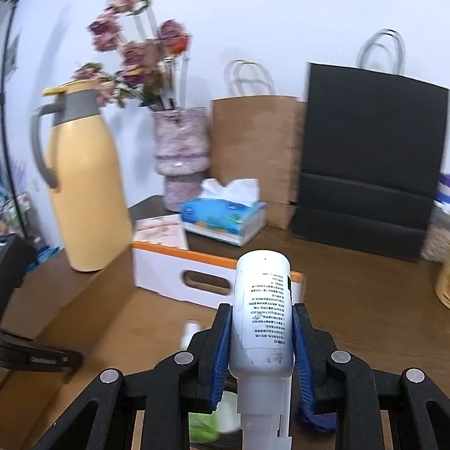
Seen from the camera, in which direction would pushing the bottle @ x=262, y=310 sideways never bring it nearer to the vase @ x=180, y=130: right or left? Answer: right
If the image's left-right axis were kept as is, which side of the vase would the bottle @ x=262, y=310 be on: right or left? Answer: right
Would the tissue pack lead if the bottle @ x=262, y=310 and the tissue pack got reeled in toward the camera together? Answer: no
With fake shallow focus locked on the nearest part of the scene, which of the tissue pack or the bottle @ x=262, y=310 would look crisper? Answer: the bottle
